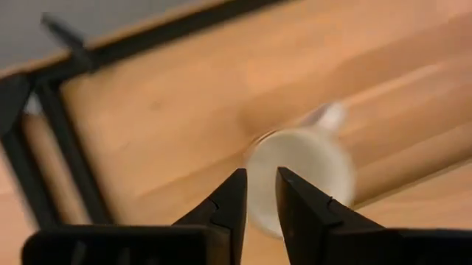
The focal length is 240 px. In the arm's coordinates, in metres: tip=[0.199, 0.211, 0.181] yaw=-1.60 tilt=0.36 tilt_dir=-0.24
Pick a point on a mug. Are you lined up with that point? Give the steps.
Mug: pixel (302, 165)
Where the gripper would land: (234, 150)
Offset right in the picture ~ 0.045 m
Offset up in the picture ~ -0.005 m
Picture right, in the arm's axes = (cos(yaw), sin(yaw)) = (cos(-1.60), sin(-1.60)) = (-0.029, -1.000)
Picture up, in the arm's axes = (-sin(yaw), cos(yaw)) = (1.000, -0.029)
Move = offset right * picture right + offset up * picture up = 0.045 * (-0.029, -1.000) + (-0.005) * (1.000, -0.029) = (-0.006, -0.045) m
Target = tip + move = (0.199, 0.211) + (-0.006, -0.045) = (0.193, 0.166) m
Distance to move = sqrt((-0.006)**2 + (-0.045)**2) = 0.045 m
Lined up (within 0.02 m)? 0.045 >= 0.02, so no
